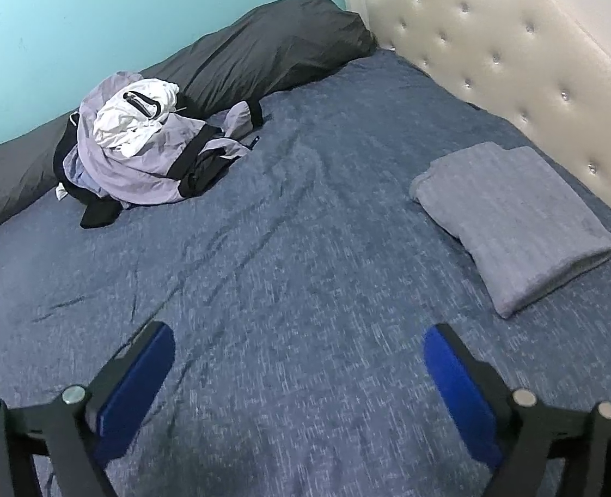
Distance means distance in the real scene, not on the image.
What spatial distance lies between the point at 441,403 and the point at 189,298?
41.0 cm

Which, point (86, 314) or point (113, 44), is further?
point (113, 44)

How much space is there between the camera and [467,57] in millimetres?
617

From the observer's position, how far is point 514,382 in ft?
1.015

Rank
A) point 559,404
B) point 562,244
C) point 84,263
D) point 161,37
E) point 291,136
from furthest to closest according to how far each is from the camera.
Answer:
point 161,37, point 291,136, point 84,263, point 562,244, point 559,404

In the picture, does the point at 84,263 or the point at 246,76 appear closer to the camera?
the point at 84,263

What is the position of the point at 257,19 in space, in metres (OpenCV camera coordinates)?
(-0.150, -0.729, 0.885)

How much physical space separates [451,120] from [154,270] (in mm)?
693

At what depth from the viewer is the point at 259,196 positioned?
2.171 feet

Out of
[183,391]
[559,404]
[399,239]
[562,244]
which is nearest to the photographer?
[559,404]

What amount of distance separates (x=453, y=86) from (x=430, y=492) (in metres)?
0.846

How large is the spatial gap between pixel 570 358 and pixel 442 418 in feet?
0.580

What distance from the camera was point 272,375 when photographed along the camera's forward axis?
416 millimetres

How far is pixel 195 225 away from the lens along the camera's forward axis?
2.113ft

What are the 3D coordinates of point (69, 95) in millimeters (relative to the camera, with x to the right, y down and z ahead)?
(-903, -577, 953)

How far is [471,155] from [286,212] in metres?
0.347

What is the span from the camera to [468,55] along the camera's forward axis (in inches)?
23.99

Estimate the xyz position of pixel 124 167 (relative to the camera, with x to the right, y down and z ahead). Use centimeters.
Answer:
(-43.5, -19.2, 71.1)

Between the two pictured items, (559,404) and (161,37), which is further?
(161,37)

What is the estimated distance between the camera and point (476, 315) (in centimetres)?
38.0

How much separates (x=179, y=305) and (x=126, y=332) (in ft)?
0.360

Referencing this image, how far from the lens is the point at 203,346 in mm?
467

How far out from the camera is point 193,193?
0.706 metres
